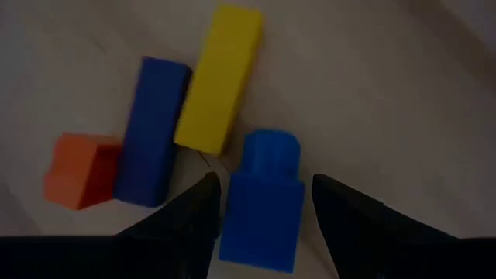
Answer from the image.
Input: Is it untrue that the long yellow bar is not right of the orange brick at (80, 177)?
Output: Yes.
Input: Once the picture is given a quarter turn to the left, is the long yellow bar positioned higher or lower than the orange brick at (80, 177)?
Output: Higher.
